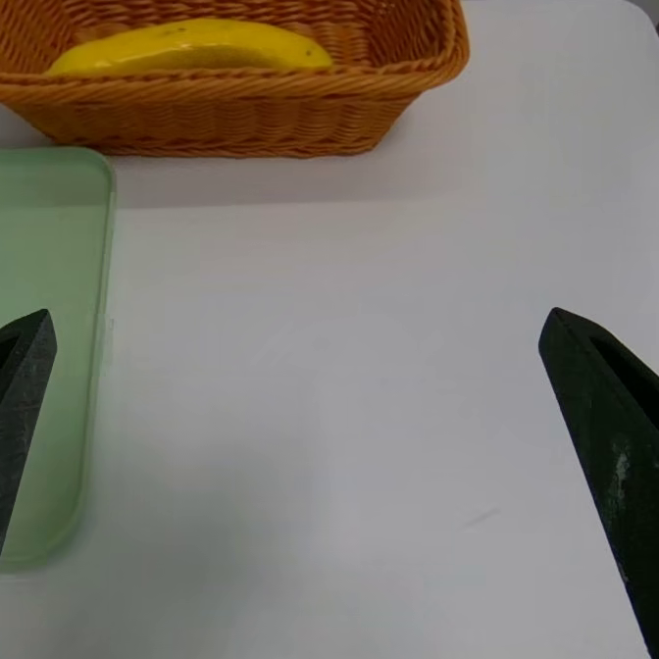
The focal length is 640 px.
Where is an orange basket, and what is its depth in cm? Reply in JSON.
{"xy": [202, 111], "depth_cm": 37.6}
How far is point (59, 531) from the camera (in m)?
0.317
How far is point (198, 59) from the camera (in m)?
0.415
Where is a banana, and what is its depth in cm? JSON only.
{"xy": [193, 42], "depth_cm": 41.2}
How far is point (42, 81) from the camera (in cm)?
34.5
